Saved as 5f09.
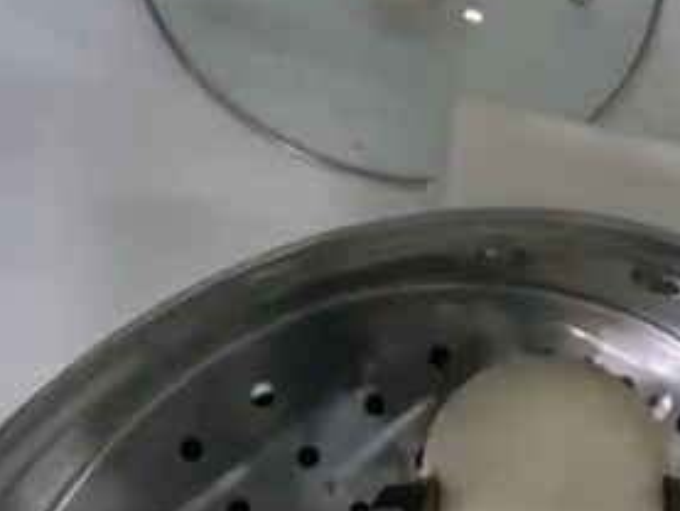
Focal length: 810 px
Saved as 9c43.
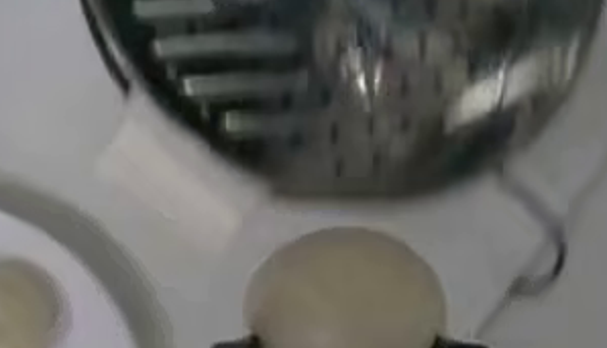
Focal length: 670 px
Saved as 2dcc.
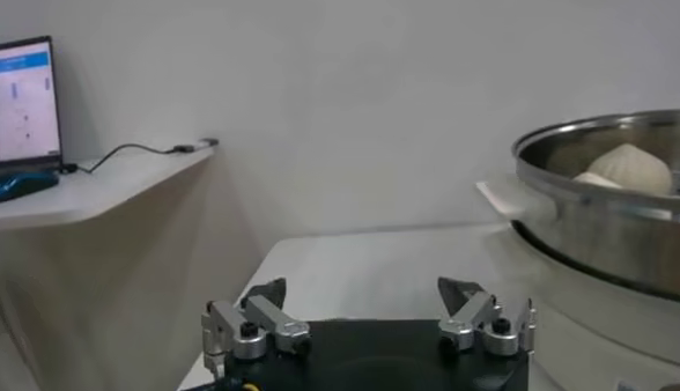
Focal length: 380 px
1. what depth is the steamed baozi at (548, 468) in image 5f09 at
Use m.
0.209 m
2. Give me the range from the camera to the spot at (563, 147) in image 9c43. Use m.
0.633 m
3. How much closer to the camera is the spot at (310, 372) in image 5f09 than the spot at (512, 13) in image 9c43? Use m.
0.161 m
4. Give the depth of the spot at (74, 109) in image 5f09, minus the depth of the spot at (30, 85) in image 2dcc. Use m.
-0.344 m
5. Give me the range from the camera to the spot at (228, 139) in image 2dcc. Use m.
0.749 m
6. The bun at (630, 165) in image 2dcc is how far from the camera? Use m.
0.386 m
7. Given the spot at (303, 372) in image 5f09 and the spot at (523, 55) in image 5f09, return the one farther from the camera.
the spot at (523, 55) in image 5f09
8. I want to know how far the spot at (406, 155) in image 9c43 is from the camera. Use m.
0.434 m
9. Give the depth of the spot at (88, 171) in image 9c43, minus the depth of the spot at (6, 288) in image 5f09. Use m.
0.114 m
